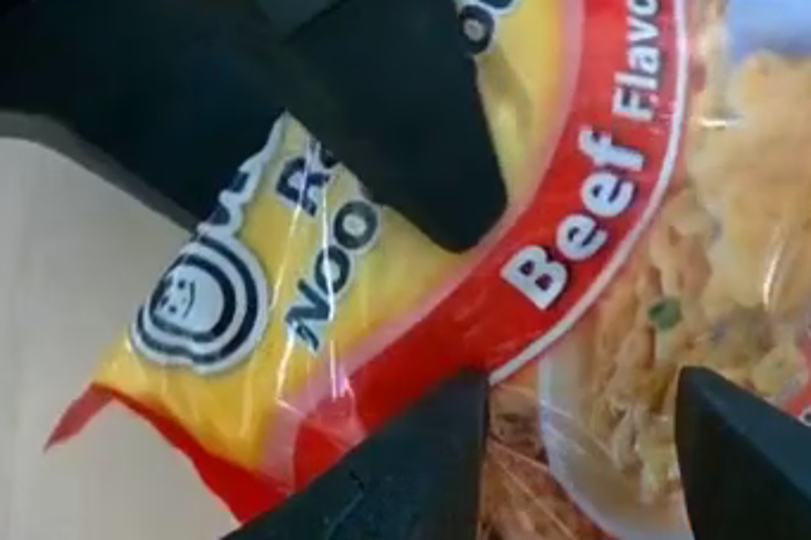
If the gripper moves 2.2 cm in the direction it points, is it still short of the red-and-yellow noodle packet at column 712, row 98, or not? no
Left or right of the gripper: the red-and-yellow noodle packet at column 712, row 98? right
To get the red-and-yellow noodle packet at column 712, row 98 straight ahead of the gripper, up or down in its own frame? up
